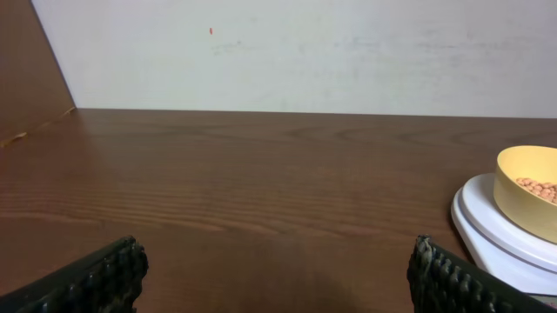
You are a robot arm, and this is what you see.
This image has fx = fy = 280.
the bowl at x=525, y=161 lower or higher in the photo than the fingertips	higher
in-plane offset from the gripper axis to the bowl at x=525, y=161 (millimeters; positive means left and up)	(-269, -68)
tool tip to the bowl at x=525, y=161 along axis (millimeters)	205
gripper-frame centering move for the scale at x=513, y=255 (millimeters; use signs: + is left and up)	(-216, -124)
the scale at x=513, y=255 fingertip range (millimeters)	278
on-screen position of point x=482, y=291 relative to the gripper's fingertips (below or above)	below
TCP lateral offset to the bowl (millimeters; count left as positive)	-269
